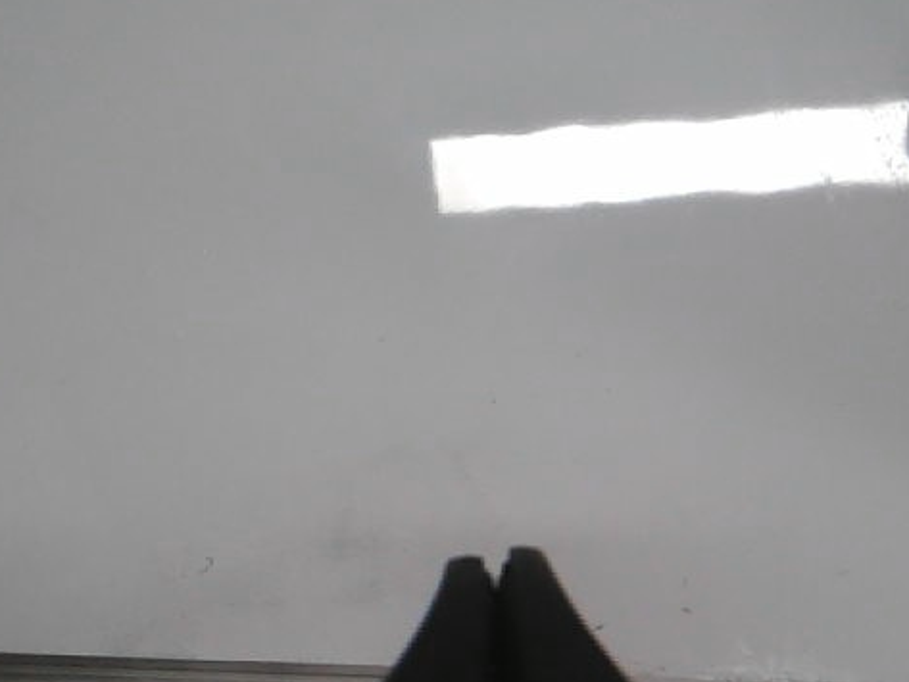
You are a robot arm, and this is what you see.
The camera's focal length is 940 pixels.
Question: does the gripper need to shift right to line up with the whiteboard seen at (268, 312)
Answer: No

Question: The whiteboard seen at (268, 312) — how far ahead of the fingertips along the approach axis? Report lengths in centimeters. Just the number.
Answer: 16.7

